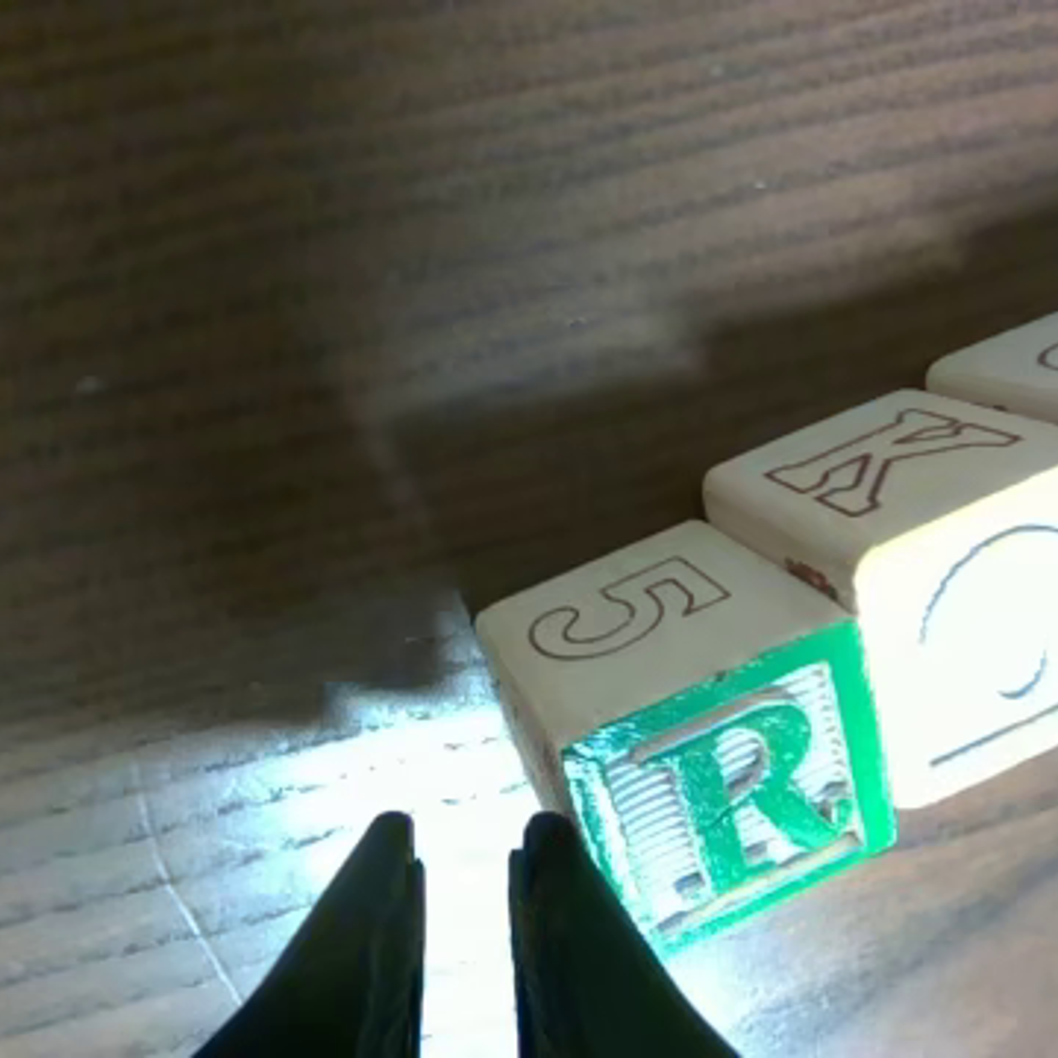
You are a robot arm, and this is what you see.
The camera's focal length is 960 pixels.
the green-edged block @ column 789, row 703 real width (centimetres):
2.8
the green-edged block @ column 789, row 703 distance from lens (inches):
3.3
